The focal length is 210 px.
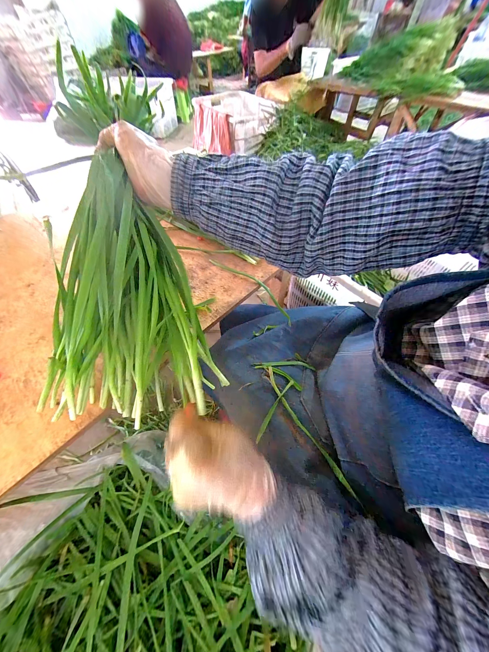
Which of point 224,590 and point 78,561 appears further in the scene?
point 78,561

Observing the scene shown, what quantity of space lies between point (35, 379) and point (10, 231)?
1.408 ft

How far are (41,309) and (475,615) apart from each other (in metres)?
0.594

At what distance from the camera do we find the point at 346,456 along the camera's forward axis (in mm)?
286

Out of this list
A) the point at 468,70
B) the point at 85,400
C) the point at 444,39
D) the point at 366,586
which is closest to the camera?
the point at 366,586

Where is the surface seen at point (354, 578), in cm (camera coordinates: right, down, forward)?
(8.8, 20.3, 17.1)

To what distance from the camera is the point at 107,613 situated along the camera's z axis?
0.850 feet

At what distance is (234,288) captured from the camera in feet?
1.270

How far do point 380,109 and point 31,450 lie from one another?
2213 millimetres

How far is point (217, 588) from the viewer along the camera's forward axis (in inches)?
10.34

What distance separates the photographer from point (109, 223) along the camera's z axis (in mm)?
229

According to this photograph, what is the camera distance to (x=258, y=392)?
352 millimetres

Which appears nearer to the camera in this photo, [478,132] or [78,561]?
[78,561]

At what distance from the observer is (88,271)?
23.6 centimetres

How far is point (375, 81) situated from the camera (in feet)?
4.167

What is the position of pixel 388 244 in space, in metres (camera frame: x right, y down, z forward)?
(0.141, -0.079, 0.208)

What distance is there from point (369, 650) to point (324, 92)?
7.900ft

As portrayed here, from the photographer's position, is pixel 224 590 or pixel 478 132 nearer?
pixel 224 590

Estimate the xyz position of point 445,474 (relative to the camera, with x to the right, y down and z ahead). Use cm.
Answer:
(15.1, 11.2, 16.0)

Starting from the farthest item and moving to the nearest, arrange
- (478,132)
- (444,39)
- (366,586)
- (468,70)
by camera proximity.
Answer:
(444,39), (468,70), (478,132), (366,586)

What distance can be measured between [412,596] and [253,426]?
210 millimetres

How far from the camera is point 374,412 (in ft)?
0.872

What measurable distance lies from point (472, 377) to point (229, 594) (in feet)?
1.180
